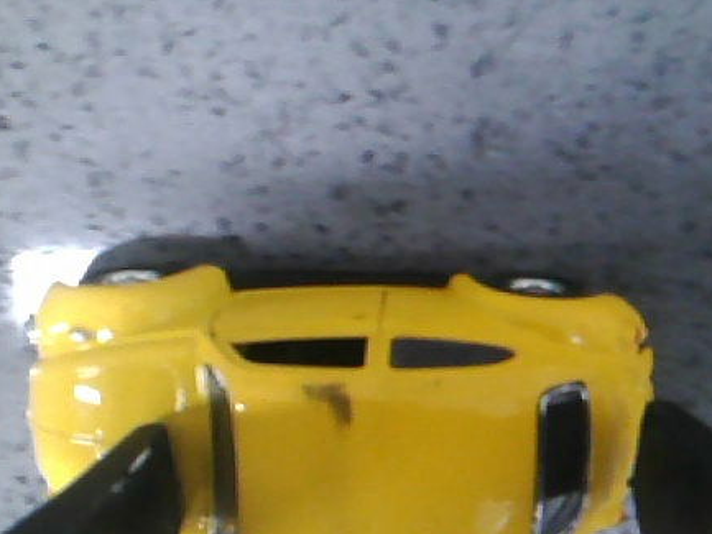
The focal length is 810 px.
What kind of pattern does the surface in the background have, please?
Scattered dark speckles on grey
Depth reading at the beetle at 354,423, in metres? Leave out the unit.
0.110
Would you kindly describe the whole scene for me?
A shiny yellow toy car with rounded fenders and dark windows lies on a speckled grey surface, seen close up. Dark, blurry shapes, probably the gripper's fingers, are at the lower left and right, on either side of the car. A bright patch of reflected light shows on the surface at the left.
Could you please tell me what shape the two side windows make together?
A long, low arch with tapered ends
